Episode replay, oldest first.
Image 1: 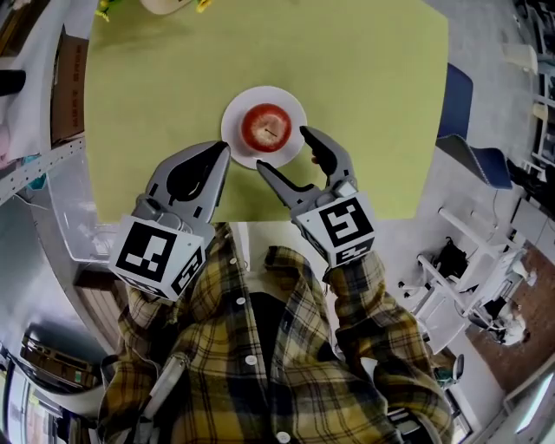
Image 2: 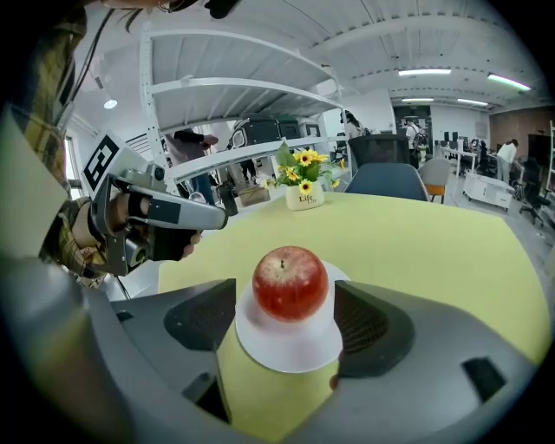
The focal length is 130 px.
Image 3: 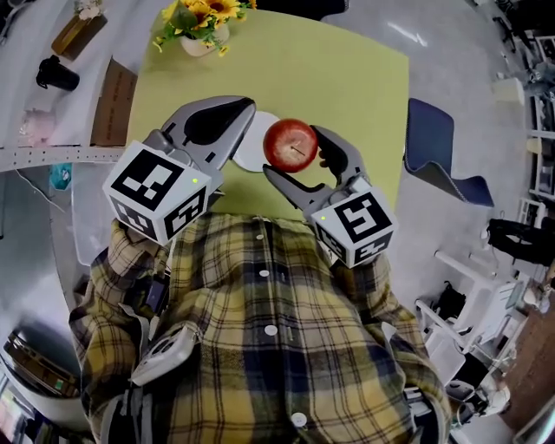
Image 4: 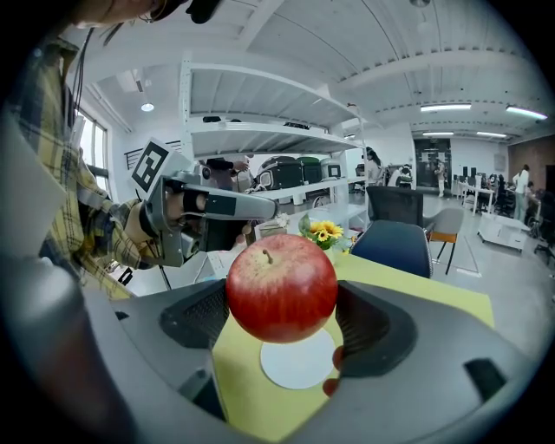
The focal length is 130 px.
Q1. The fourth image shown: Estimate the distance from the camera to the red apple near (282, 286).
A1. 6.2 centimetres

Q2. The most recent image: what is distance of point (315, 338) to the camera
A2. 22.3 centimetres

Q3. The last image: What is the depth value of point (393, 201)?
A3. 81.8 centimetres

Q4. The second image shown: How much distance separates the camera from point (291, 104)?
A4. 108.9 centimetres

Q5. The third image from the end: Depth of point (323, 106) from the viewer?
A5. 126.0 centimetres

